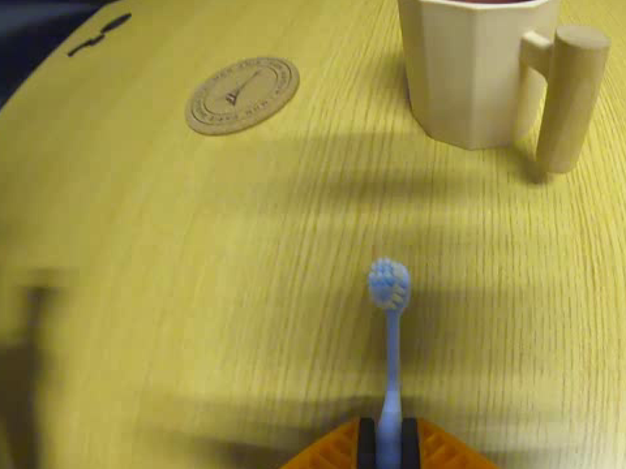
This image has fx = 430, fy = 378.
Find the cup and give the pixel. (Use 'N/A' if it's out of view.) (476, 72)
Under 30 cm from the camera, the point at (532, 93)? Yep
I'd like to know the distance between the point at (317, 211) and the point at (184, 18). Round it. roughly 37 cm
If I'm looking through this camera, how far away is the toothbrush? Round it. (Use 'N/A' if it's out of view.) 16 cm, roughly.
